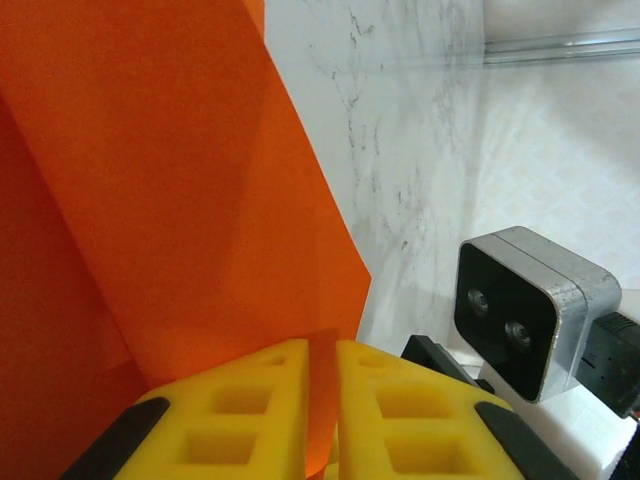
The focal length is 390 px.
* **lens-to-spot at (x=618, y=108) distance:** 25 in
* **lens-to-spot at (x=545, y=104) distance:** 27 in
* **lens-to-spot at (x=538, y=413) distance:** 6 in
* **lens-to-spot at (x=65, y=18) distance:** 2 in
